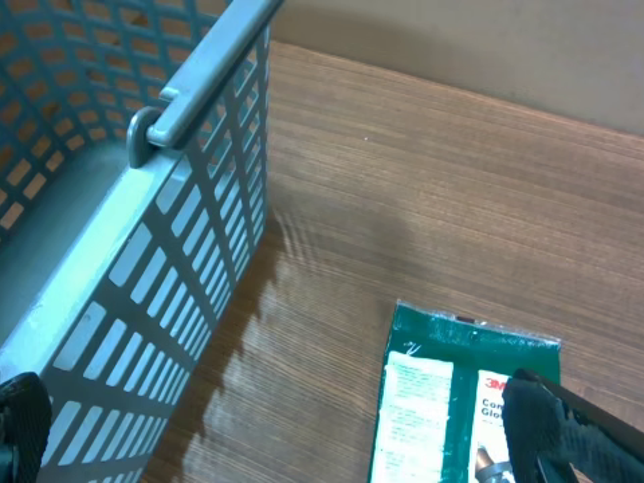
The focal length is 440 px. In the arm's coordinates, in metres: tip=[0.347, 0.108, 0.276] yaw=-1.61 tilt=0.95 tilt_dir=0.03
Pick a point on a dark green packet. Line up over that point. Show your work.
Dark green packet: at (444, 346)
Where the gripper would land: (310, 453)
Error right in the picture: about 0.118 m
Error up in the picture: about 0.083 m
Picture right, in the arm's axes = (cos(yaw), sin(yaw)) = (cos(-1.61), sin(-1.61)) = (-0.039, -0.999)
Picture up, in the arm's axes = (-sin(yaw), cos(yaw)) = (0.999, -0.039)
Move = error right * picture right + error up * picture up = 0.118 * (-0.039, -0.999) + 0.083 * (0.999, -0.039) = (0.078, -0.121) m
New position = tip + move = (0.347, 0.108) + (0.078, -0.121) = (0.425, -0.013) m
Length of the move = sqrt(0.078^2 + (-0.121)^2) = 0.144 m
Lined up already (within 0.02 m)? 0.144 >= 0.02, so no
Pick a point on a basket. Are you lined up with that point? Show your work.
Basket: at (57, 189)
Where the gripper would land: (310, 453)
Error right in the picture: about -0.258 m
Error up in the picture: about 0.248 m
Picture right, in the arm's axes = (cos(yaw), sin(yaw)) = (cos(-1.61), sin(-1.61)) = (-0.039, -0.999)
Picture up, in the arm's axes = (-sin(yaw), cos(yaw)) = (0.999, -0.039)
Move = error right * picture right + error up * picture up = -0.258 * (-0.039, -0.999) + 0.248 * (0.999, -0.039) = (0.258, 0.248) m
New position = tip + move = (0.347, 0.108) + (0.258, 0.248) = (0.605, 0.356) m
Length of the move = sqrt(0.258^2 + 0.248^2) = 0.358 m
Lined up (within 0.02 m)? 0.358 >= 0.02, so no
